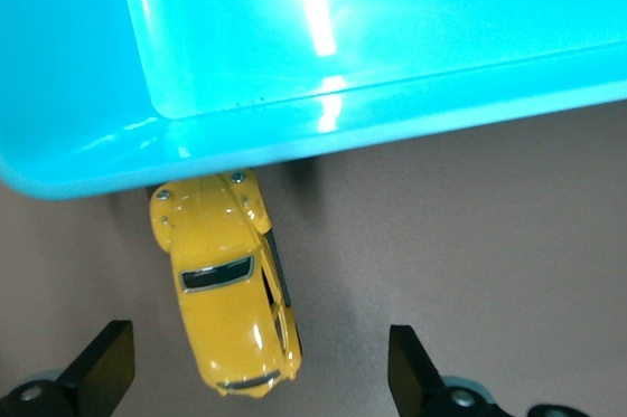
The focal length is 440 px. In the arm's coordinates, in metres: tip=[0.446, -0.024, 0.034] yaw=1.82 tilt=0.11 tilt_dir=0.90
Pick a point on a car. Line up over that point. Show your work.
Car: at (227, 282)
Where the gripper would land: (261, 339)
Offset right in the image ≈ -0.011 m
Offset up in the image ≈ 0.025 m
Image right, in the arm's axes = (cos(yaw), sin(yaw)) = (cos(1.82), sin(1.82)) = (-0.247, 0.969)
Image up, in the arm's axes = (-sin(yaw), cos(yaw)) = (-0.969, -0.247)
Move = offset right × image right + offset up × image up = -0.011 × (-0.247, 0.969) + 0.025 × (-0.969, -0.247) = (-0.022, -0.017) m
Target = tip + move = (0.446, -0.024) + (-0.022, -0.017) = (0.424, -0.041) m
Length of the move = √((-0.022)² + (-0.017)²) = 0.028 m
Already lined up (within 0.02 m)? 0.028 ≥ 0.02, so no
